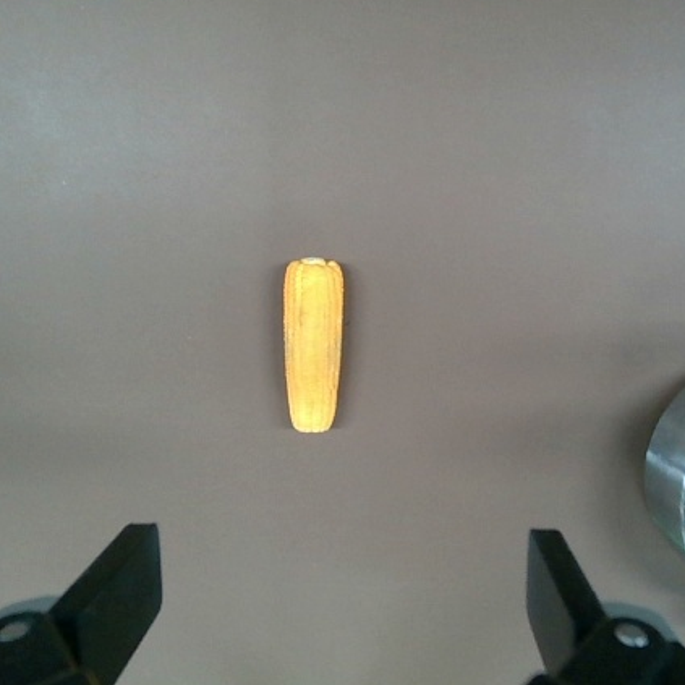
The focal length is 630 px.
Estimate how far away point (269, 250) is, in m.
0.566
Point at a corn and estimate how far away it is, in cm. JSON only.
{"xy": [313, 289], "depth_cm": 52.6}
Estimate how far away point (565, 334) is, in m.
0.590
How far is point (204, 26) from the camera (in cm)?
53.2
